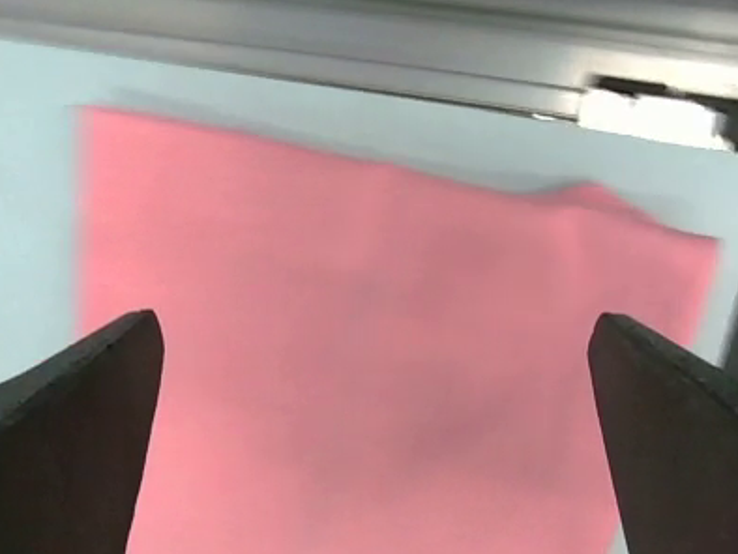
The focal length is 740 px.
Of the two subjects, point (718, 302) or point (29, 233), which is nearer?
point (718, 302)

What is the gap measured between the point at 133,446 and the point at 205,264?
211 millimetres

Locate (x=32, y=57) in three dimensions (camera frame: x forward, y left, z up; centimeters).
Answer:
(35.7, 16.2, 10.5)

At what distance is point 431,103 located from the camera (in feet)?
1.002

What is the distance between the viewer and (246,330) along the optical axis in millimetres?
329

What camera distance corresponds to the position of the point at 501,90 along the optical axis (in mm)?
302

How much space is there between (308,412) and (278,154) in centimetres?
11.4

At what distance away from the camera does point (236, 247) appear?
0.331 meters

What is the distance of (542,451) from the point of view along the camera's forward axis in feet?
0.953

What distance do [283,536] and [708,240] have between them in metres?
0.216

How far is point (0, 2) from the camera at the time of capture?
1.199 feet

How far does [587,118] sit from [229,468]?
0.705ft

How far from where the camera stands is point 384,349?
31.2cm

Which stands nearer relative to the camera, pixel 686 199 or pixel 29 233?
pixel 686 199

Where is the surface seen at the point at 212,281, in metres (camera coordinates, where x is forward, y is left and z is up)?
(0.334, 0.071, -0.002)

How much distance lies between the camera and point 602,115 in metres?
0.294

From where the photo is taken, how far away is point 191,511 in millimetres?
328

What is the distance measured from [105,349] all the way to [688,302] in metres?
0.234

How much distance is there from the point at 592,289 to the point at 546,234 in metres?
0.029

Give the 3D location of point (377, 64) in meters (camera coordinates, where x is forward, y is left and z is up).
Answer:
(0.315, -0.004, 0.089)
